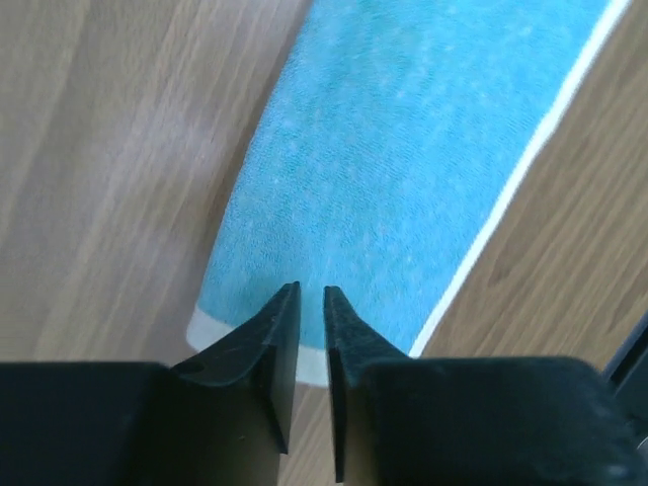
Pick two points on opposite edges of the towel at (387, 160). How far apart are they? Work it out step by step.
True size ≈ 12.3 cm
Endpoints: (273, 93), (497, 224)
Apparent size = √((497 − 273)² + (224 − 93)²) = 259 px
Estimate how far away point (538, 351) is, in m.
0.233
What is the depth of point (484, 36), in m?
0.166
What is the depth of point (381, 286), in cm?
19.0
